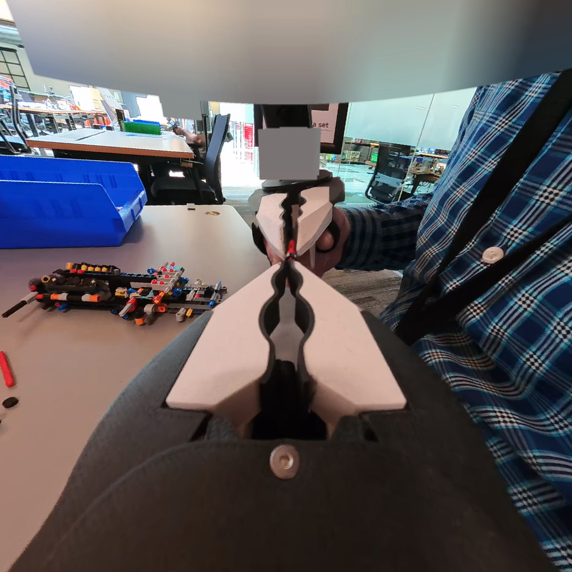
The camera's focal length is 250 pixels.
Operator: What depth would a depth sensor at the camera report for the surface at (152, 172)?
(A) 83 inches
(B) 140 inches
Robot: A
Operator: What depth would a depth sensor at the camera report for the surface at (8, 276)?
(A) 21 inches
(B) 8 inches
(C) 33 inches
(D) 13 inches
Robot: D
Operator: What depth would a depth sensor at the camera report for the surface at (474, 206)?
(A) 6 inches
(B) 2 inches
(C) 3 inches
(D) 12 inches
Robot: A
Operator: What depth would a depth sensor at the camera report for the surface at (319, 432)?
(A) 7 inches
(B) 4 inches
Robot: A
